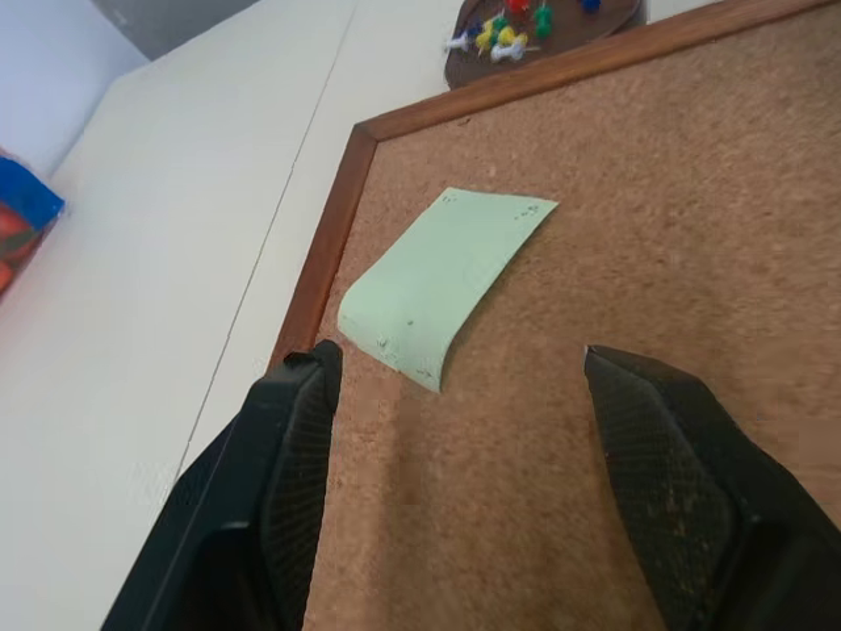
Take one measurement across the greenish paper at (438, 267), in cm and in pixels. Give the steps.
Real span ~ 7.0 cm
Opposite edges: (381, 360), (486, 193)
Apparent span = sqrt((486 - 381)**2 + (360 - 193)**2) = 197 px
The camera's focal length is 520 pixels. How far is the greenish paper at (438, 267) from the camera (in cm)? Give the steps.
Depth = focal length * real span / apparent span = 520 * 7.0 / 197 = 18.5 cm
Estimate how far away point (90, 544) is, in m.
0.209
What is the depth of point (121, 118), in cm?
53.5
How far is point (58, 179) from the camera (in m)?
0.535
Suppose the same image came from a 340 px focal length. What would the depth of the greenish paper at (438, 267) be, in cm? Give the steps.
Depth = focal length * real span / apparent span = 340 * 7.0 / 197 = 12.1 cm
